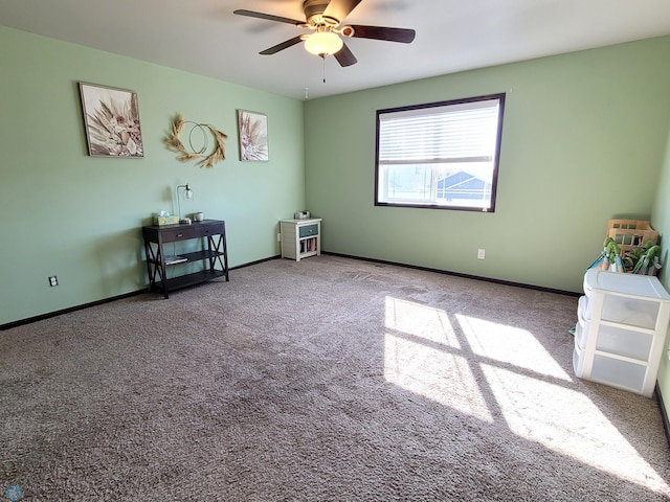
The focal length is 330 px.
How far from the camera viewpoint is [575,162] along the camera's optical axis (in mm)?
3361

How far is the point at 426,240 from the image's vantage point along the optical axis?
4.50 m

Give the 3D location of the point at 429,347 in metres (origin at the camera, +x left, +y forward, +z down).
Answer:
(-0.73, 2.53, 0.74)

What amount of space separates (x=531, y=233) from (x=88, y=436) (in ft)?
13.7

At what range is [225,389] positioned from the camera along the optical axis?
204cm

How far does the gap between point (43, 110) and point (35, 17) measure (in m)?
0.73

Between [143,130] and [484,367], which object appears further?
[143,130]

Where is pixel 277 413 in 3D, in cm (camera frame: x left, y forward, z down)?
(32, 183, 91)

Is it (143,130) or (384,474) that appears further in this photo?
(143,130)

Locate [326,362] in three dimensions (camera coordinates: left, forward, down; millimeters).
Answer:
(63, 2340, 793)

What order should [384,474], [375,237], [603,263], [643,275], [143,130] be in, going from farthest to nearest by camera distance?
[375,237] > [143,130] > [603,263] > [643,275] > [384,474]

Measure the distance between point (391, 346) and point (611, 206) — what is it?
267 cm

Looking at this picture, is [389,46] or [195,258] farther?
[195,258]

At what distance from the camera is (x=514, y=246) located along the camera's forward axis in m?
3.85

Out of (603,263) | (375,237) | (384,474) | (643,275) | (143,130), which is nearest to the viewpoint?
(384,474)

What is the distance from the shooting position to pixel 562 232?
353cm

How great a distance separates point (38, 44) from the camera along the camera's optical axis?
2812mm

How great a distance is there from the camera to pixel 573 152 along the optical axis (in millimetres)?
3354

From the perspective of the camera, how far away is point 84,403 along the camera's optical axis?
1.92 metres

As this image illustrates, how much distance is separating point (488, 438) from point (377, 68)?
365cm

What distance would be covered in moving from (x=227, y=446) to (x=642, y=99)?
4279 mm

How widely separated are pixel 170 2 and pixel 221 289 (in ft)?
8.92

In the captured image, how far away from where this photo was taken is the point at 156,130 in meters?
3.66
